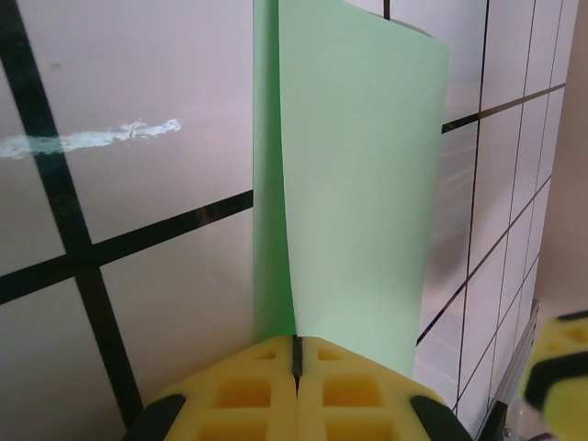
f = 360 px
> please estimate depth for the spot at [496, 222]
The camera sees the spot at [496, 222] at a depth of 10.3 inches.
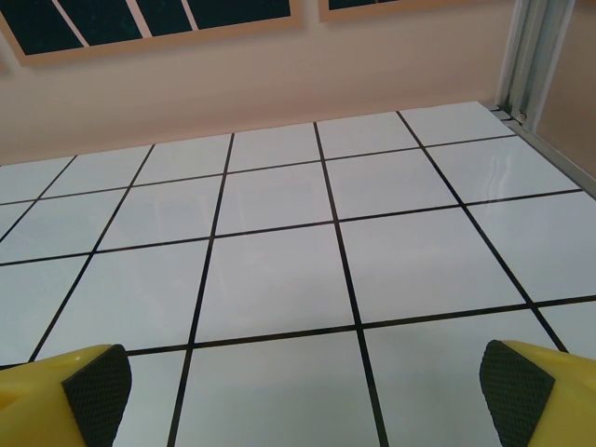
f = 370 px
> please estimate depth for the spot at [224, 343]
The camera sees the spot at [224, 343] at a depth of 8.6 inches.
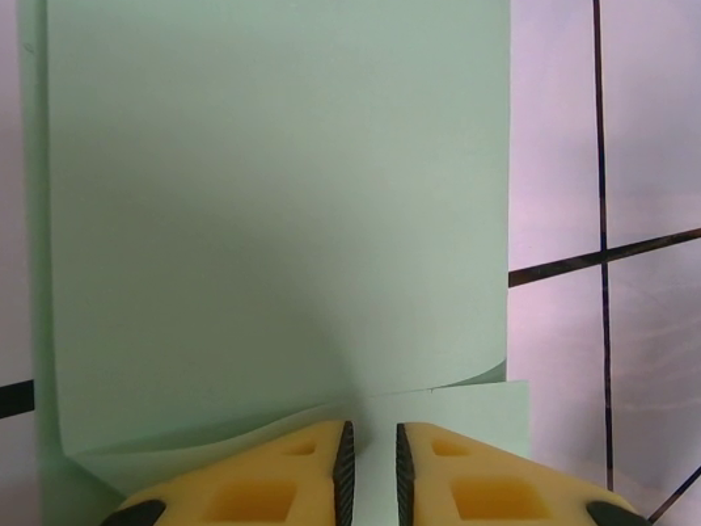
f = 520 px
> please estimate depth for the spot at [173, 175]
The camera sees the spot at [173, 175] at a depth of 3.1 inches.
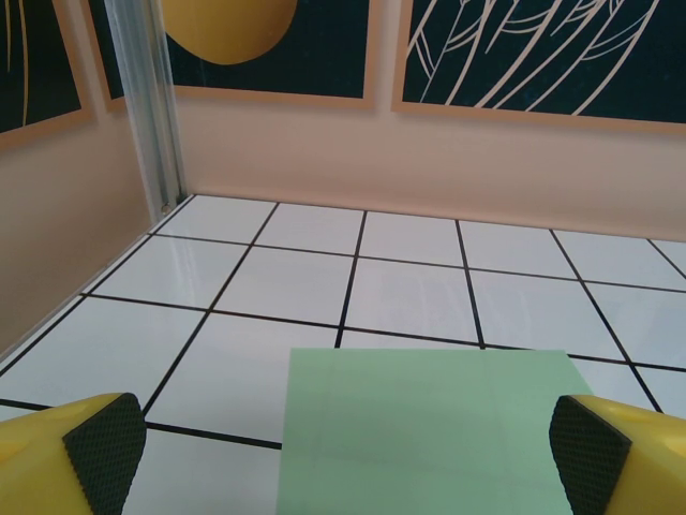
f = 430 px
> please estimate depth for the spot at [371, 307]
The camera sees the spot at [371, 307] at a depth of 13.0 inches.
